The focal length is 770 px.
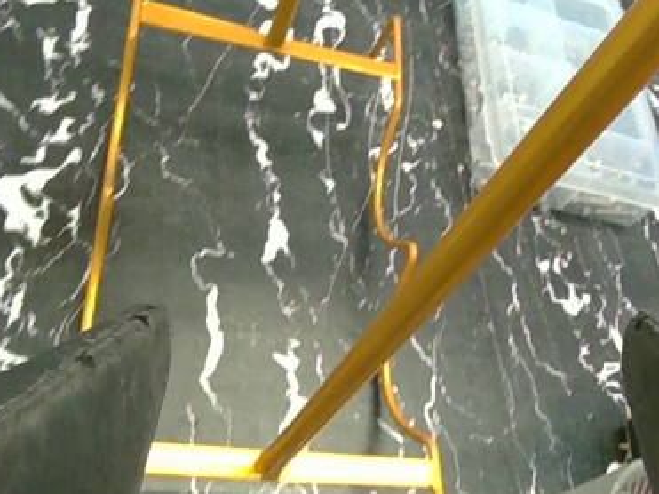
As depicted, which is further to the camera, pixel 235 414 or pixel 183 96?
pixel 183 96

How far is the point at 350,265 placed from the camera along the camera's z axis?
0.429m

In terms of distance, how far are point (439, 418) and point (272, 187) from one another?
15.7 cm

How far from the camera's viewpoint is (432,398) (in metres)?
0.404

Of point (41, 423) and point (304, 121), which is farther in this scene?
point (304, 121)

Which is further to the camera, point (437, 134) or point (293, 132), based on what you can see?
point (437, 134)

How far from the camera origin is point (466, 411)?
407mm

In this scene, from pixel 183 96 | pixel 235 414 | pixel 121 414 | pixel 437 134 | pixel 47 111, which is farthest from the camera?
pixel 437 134

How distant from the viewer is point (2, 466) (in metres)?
0.093

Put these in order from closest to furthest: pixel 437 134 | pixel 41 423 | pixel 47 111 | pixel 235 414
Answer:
pixel 41 423
pixel 235 414
pixel 47 111
pixel 437 134

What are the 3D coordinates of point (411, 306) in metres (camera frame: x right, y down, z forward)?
(0.021, 0.015, 0.189)

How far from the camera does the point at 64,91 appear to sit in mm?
423

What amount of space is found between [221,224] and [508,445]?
19.3cm

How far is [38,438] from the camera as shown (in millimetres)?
101

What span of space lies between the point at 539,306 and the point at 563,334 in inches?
0.89

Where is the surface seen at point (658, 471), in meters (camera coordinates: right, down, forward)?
(0.056, 0.038, 0.125)

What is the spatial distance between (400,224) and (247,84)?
0.412ft

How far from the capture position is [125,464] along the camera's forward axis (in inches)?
5.17

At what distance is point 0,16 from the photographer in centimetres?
43.2

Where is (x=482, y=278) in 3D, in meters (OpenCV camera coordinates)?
(0.093, 0.019, 0.456)

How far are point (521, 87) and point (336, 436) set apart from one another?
261 millimetres

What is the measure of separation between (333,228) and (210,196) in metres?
0.070

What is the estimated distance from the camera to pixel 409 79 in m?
0.522
